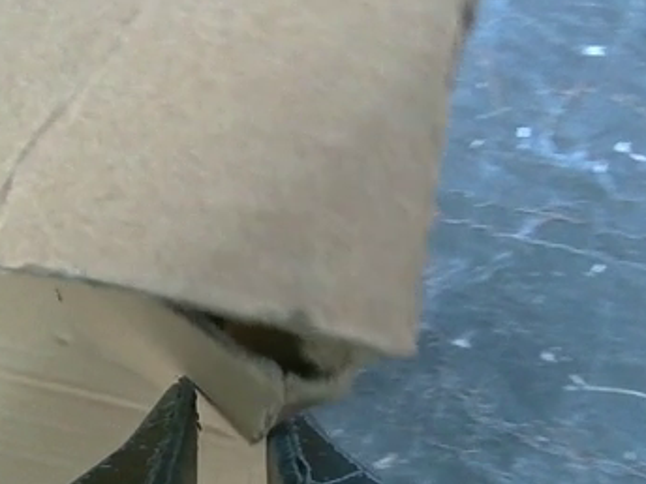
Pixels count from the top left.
How far does the point at 355,47 lie from the point of view of this shot (meters)?
That's 0.126 metres.

What is the distance between the camera and the point at 440,387 (meters)?
That's 0.234 metres.

The point at 284,94 is it farther from camera than the point at 464,239? (Y/N)
N

Please determine whether the point at 440,214 is closer to the camera than the point at 132,190. (Y/N)
N

